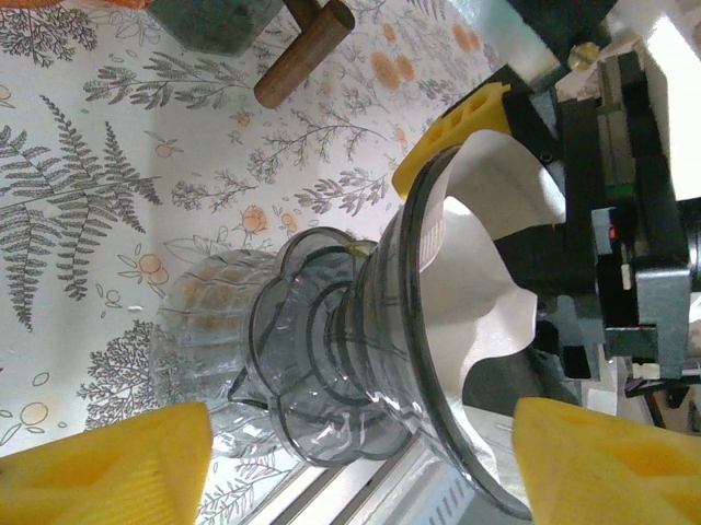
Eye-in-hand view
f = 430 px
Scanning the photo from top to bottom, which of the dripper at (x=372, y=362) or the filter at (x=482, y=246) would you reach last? the dripper
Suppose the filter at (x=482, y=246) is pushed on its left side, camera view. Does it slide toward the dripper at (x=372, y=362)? no
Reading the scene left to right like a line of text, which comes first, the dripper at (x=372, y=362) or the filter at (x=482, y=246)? the dripper
